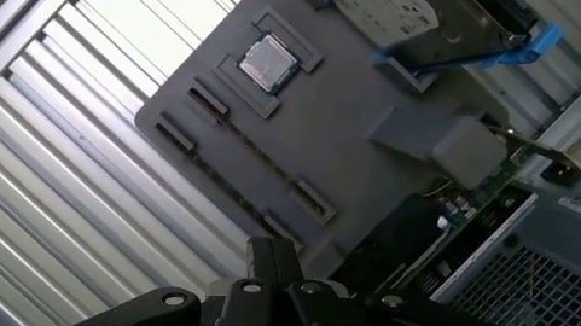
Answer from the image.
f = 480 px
> Viewing this photo upside down, on which side of the grey fixture near column 356, row 117 does the ram near column 251, row 153 appear: left or right?
right
> In a horizontally flipped copy of this photo, which side would the ram near column 251, row 153 be on compared with the grey fixture near column 356, row 117, left or right?
right
> With scissors working down from the picture's top, which of the small square chip near column 267, row 65 or the grey fixture near column 356, row 117 do they reach first?
the small square chip
